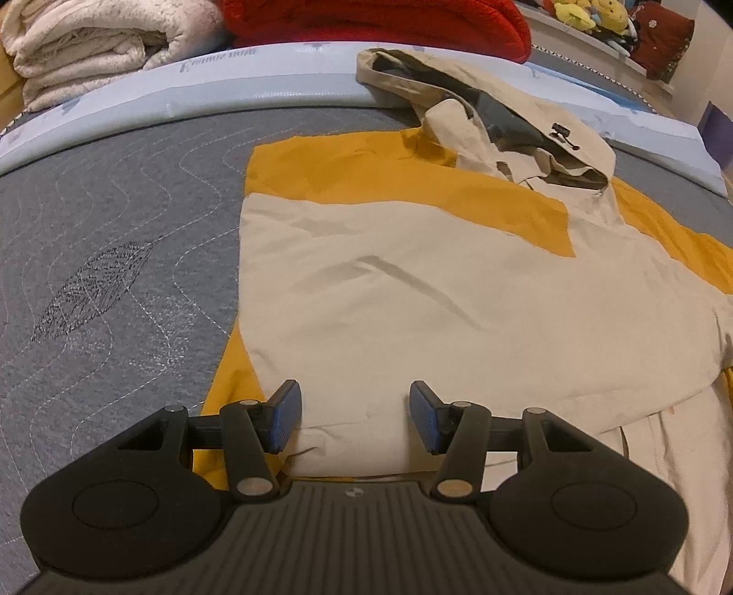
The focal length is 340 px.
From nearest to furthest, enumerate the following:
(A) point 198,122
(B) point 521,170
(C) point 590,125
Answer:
(B) point 521,170
(A) point 198,122
(C) point 590,125

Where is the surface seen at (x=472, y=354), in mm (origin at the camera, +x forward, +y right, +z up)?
(209, 73, -31)

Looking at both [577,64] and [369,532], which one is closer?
[369,532]

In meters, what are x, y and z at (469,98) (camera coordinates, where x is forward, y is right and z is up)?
(0.330, 0.130, 0.244)

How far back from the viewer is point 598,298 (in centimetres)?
24.3

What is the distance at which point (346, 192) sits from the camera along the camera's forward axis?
0.270 m

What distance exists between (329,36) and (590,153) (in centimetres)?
45.7

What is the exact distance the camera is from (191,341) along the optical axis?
0.688 ft

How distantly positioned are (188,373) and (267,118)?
321 millimetres

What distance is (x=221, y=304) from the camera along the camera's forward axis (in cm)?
22.6

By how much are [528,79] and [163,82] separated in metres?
0.609

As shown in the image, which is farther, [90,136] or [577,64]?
[577,64]

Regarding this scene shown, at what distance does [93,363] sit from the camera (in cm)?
19.2

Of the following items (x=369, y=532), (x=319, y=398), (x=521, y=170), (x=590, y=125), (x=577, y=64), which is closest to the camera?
(x=369, y=532)

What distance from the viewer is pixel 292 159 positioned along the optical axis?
0.944 ft

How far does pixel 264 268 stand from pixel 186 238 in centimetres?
9.1

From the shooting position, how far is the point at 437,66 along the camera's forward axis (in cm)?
36.0

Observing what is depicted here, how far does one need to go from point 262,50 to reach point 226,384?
19.59 inches

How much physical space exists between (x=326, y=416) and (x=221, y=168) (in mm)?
269

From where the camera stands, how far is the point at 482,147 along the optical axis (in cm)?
28.6

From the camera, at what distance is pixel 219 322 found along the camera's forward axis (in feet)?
0.718

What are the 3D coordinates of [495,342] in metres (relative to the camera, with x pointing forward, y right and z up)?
(0.215, 0.091, -0.024)

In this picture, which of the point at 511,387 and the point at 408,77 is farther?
the point at 408,77
